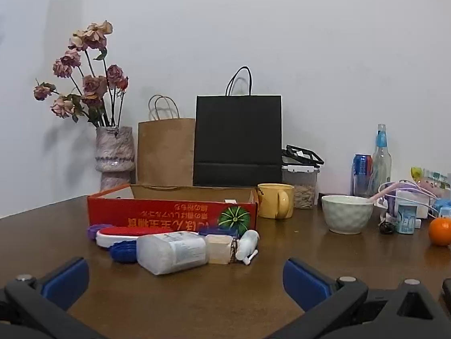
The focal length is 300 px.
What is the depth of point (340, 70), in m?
0.83
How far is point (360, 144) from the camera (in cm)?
84.7
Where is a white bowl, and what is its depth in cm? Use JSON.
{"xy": [347, 214], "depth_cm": 53.1}
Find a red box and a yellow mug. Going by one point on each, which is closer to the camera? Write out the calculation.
Red box: pixel (189, 208), depth ≈ 53.8 cm
Yellow mug: pixel (274, 197), depth ≈ 69.8 cm
Compare the depths: 53.8 < 69.8
Closer to the camera: red box
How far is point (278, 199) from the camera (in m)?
0.69
